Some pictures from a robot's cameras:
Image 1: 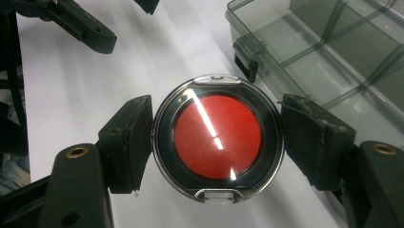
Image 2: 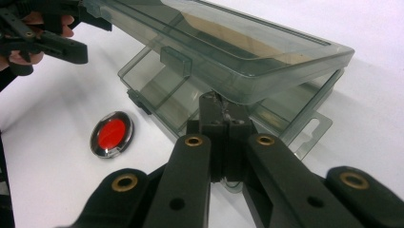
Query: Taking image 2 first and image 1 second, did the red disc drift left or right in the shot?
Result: right
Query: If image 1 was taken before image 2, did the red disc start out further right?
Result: yes
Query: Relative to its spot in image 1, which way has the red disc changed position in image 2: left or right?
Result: left
